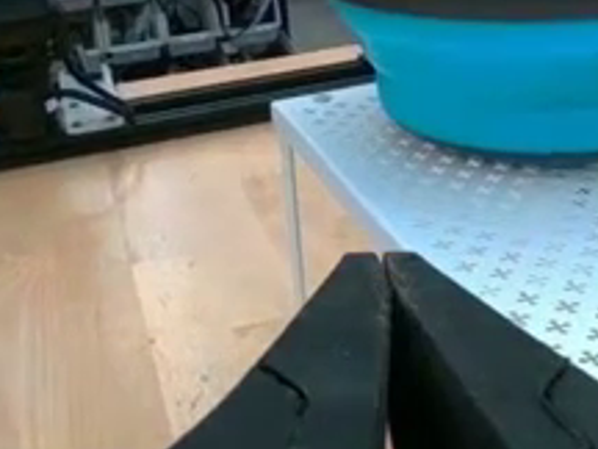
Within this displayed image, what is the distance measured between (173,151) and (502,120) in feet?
1.531

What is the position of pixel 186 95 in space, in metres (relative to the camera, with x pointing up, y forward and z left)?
(0.123, 0.836, 0.106)

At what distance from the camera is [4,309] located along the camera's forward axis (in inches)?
21.86

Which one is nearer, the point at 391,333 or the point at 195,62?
the point at 391,333

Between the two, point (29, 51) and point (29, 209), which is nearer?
point (29, 209)

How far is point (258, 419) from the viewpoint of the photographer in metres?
0.066

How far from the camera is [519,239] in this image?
0.985 feet

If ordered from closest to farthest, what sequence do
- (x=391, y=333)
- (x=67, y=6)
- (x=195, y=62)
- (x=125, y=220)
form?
(x=391, y=333) < (x=125, y=220) < (x=67, y=6) < (x=195, y=62)

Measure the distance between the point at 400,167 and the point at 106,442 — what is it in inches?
7.92

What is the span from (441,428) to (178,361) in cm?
42.4

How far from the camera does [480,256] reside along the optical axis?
29.4 cm

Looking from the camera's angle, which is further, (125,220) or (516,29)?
(125,220)

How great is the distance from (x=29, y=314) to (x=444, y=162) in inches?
11.81

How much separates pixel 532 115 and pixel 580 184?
0.033m

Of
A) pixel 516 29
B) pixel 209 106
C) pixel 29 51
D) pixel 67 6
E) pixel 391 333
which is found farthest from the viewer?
pixel 67 6

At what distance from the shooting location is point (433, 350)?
0.263 ft

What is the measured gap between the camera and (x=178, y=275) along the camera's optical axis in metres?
0.572

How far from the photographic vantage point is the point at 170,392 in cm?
46.8

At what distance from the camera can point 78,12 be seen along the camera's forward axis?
2.256 metres

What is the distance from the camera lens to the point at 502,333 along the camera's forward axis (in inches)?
3.25

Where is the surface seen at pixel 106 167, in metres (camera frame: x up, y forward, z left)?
(0.048, 0.737, 0.159)

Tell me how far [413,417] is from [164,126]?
713mm

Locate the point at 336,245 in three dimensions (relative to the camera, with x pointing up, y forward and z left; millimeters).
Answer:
(-12, 591, -24)
